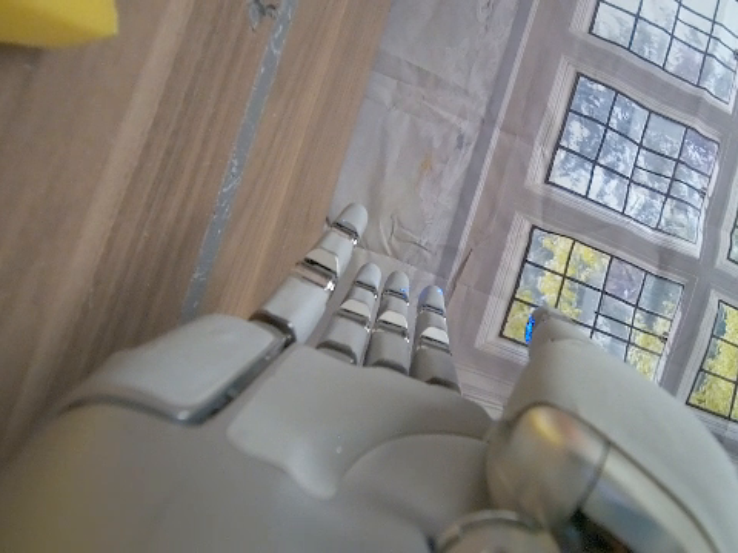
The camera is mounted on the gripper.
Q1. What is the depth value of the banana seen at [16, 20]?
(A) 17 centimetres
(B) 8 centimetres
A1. B

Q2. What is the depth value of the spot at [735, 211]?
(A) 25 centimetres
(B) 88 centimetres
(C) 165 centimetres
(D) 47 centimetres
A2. D

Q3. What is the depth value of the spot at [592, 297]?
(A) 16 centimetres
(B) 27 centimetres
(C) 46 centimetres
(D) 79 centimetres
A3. C

